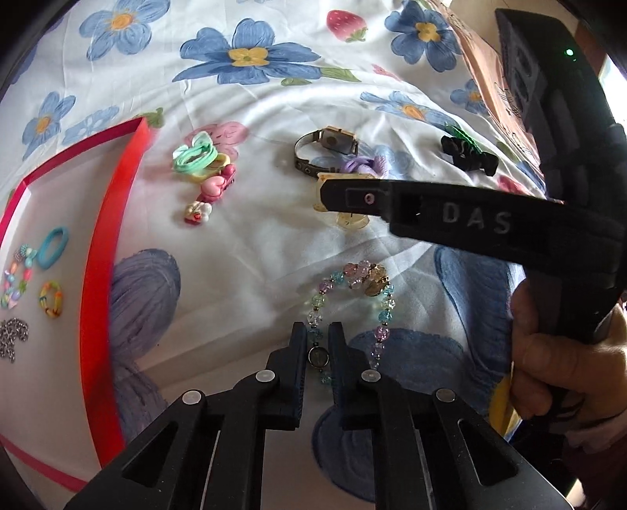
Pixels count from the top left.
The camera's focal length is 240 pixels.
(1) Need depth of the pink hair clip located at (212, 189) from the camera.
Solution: ~15.3 cm
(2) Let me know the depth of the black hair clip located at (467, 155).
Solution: ~23.5 cm
